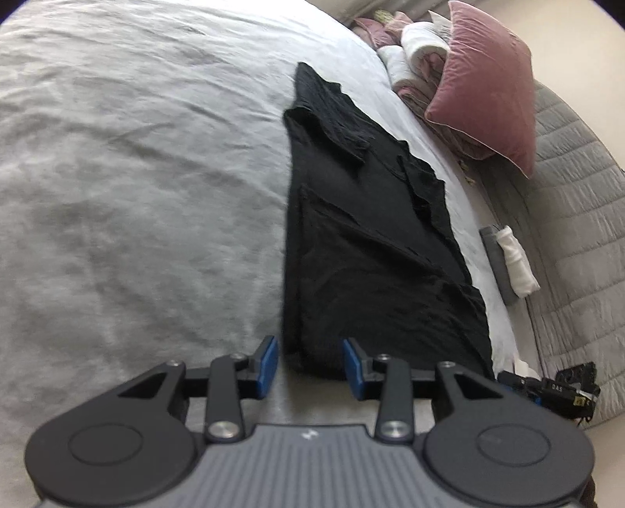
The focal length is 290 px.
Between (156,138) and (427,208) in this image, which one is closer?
(156,138)

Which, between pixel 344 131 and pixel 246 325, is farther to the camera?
pixel 344 131

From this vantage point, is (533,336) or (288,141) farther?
(533,336)

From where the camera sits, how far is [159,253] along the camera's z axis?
13.2 cm

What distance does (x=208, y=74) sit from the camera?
0.704ft

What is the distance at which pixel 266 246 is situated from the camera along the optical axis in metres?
0.182

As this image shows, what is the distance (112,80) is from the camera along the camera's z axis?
14.0 centimetres

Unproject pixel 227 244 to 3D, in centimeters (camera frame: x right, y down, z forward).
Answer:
(-4.7, -1.7, 16.3)

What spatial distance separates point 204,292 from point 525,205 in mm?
1110

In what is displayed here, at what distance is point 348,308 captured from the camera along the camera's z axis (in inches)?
8.10

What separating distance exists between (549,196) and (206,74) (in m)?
1.102

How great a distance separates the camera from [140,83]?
0.157 metres

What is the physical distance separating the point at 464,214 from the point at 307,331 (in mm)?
592

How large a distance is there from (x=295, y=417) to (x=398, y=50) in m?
1.320

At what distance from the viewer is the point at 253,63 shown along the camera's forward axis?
0.277m

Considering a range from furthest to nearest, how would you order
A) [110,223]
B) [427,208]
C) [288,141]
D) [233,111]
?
[427,208]
[288,141]
[233,111]
[110,223]

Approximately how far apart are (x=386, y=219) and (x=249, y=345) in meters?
0.223

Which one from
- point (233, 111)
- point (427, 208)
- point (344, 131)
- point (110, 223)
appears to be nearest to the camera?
point (110, 223)

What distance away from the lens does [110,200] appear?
0.397 feet

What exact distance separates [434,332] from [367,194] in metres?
0.164

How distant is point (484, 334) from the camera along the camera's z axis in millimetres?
367

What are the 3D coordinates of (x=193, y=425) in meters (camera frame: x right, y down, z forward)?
(-0.052, 0.067, 0.110)

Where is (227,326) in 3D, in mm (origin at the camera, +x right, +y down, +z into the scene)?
(-42, 26, 143)
